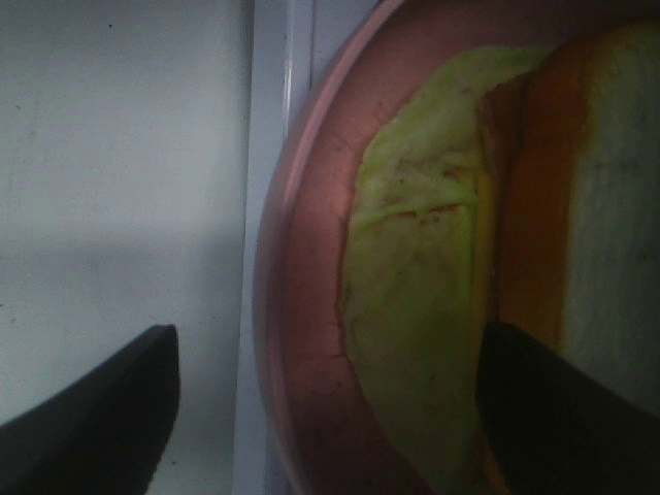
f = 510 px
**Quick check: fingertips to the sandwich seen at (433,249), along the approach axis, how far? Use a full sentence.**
The gripper's remaining advance to be level with the sandwich seen at (433,249) is 4.8 cm.

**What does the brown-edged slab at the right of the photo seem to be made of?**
bread

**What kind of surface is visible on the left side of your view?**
a flat, pale grey-white surface

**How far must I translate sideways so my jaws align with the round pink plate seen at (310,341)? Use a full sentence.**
To line the gripper up with the round pink plate seen at (310,341), it needs to move 0.5 cm to the left.

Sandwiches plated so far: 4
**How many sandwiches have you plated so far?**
4 sandwiches

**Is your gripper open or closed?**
open

